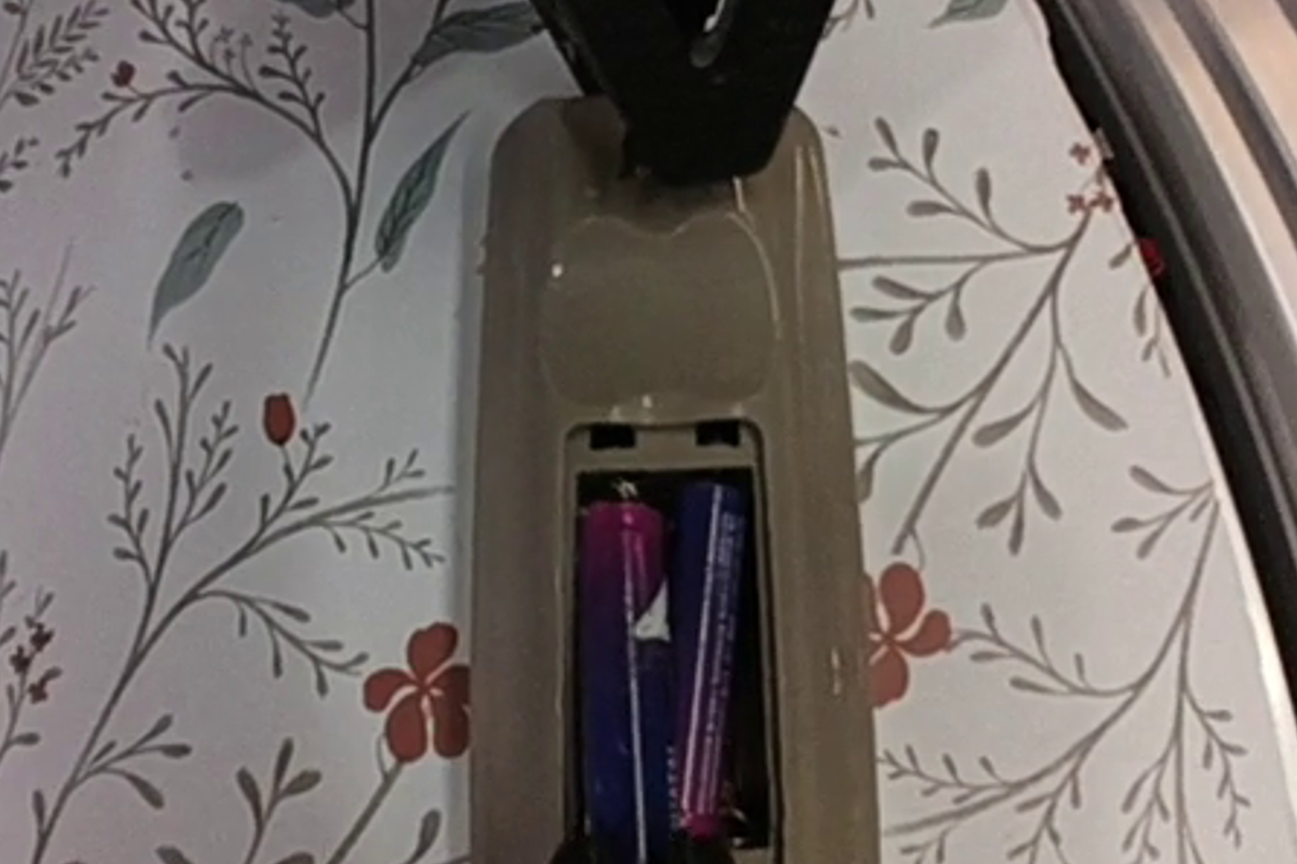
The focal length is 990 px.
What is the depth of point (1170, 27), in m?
0.17
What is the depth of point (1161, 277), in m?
0.15
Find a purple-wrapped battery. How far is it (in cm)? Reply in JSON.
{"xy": [626, 653], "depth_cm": 10.7}
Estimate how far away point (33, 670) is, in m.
0.13
